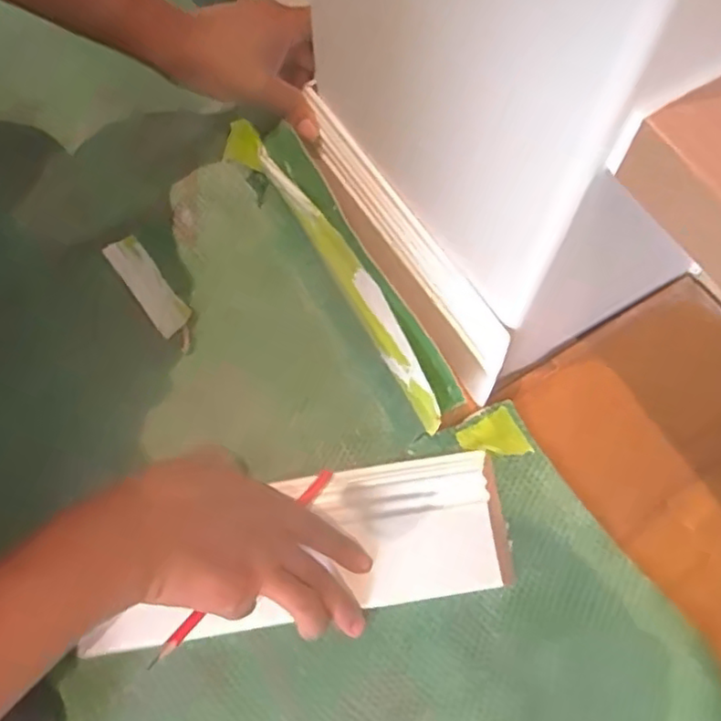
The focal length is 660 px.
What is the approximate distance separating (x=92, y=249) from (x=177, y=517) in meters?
0.30

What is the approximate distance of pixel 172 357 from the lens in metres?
0.54

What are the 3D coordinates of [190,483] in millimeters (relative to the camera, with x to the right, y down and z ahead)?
(-102, 74, 396)

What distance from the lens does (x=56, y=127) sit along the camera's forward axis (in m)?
0.62

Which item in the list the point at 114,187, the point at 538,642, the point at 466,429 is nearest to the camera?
the point at 538,642

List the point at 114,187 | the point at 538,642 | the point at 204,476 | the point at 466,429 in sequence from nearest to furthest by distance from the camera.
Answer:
the point at 204,476 → the point at 538,642 → the point at 466,429 → the point at 114,187

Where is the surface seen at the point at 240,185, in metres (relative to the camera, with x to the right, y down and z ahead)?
(-0.106, -0.154, 0.581)

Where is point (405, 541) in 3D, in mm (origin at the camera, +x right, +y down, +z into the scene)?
(32, 128, 465)

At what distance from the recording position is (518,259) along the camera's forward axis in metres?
0.68

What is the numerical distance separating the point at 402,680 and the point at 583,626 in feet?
0.42

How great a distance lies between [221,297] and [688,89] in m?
0.38

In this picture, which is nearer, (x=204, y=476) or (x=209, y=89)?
(x=204, y=476)

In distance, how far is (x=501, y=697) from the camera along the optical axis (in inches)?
17.04

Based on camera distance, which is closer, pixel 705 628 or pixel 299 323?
pixel 705 628

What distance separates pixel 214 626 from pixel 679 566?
323mm

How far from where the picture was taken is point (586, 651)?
44.0 centimetres

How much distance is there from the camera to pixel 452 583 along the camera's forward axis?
1.499 ft

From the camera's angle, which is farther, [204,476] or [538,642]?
[538,642]

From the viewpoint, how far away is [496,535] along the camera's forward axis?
18.42 inches

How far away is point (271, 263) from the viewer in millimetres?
560

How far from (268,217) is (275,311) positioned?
3.47 inches

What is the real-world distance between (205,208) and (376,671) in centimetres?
39.8

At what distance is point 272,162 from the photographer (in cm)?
54.1
